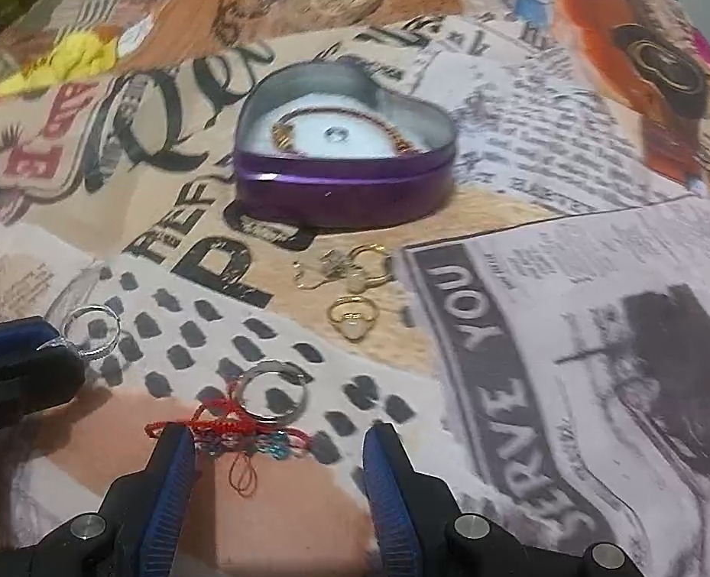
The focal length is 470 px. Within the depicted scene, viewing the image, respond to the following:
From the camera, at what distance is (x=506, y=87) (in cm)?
26.8

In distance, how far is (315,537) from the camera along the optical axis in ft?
0.367

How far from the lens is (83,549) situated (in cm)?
6.1

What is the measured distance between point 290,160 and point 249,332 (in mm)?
68

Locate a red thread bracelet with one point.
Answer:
(238, 431)

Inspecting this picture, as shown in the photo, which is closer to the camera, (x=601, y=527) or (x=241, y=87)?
(x=601, y=527)

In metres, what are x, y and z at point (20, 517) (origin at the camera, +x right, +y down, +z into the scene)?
(-0.089, 0.062, 0.093)

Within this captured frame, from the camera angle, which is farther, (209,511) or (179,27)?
(179,27)

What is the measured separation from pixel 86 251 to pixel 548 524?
210 millimetres

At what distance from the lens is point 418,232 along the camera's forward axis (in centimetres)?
20.4

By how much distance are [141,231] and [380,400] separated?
0.419 ft

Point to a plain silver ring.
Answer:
(277, 392)

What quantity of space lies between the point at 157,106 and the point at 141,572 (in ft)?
0.931

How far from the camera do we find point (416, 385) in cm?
15.5

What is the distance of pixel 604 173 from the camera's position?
235mm

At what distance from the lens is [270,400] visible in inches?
5.54

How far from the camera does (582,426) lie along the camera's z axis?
14.6 cm

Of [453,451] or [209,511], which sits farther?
[453,451]

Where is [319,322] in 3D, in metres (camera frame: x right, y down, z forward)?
(-0.013, 0.012, 0.169)
